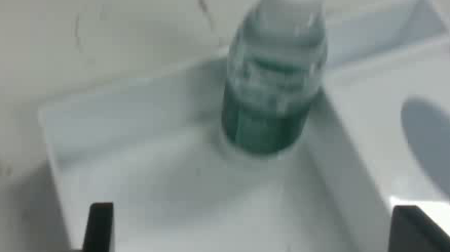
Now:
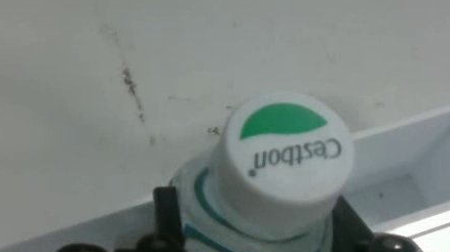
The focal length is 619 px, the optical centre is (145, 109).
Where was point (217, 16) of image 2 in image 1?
out of view
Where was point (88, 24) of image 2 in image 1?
out of view
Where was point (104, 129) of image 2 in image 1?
[187, 33]
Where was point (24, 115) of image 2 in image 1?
[133, 25]
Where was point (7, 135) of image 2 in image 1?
[124, 38]
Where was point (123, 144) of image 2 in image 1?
[200, 42]
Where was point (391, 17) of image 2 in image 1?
out of view
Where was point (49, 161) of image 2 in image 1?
[152, 53]
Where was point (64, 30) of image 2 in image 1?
out of view
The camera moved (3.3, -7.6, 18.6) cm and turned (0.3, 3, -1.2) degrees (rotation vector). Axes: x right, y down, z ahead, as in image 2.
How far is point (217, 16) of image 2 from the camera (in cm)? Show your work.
Match in image 1: out of view, so can't triangulate
Depth by eye ~ 40.2 cm
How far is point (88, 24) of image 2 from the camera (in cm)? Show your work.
Match in image 1: out of view, so can't triangulate
Depth by eye ~ 39.9 cm
